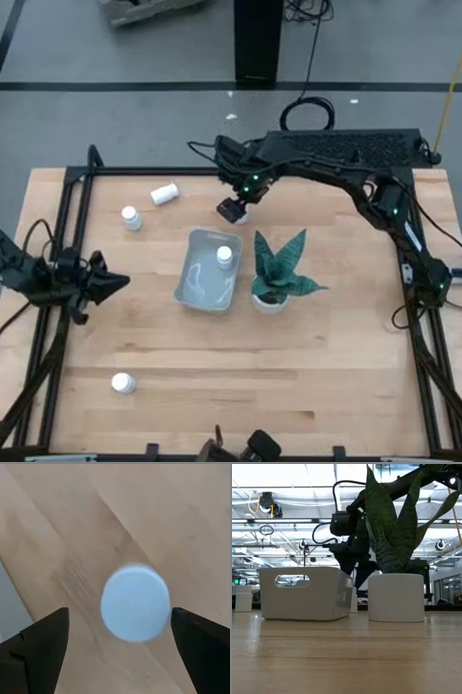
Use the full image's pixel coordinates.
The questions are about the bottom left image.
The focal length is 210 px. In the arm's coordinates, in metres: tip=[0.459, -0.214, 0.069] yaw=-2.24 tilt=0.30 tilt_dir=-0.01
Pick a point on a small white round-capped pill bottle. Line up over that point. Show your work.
Small white round-capped pill bottle: pixel (135, 602)
Spot straight below the gripper: (120, 611)
Error right in the image: about 0.008 m
Error up in the image: about 0.005 m
Image right, in the arm's axes = (cos(yaw), sin(yaw)) = (cos(-2.24), sin(-2.24)) = (-0.620, -0.784)
Image up, in the arm's axes = (-sin(yaw), cos(yaw)) = (0.784, -0.620)
Move = error right * image right + error up * image up = 0.008 * (-0.620, -0.784) + 0.005 * (0.784, -0.620) = (-0.001, -0.009) m
Target = tip + move = (0.459, -0.214) + (-0.001, -0.009) = (0.458, -0.223) m
Distance to move = sqrt((-0.001)^2 + (-0.009)^2) = 0.009 m
Lined up before moving (within 0.02 m)? 0.009 < 0.02, so yes
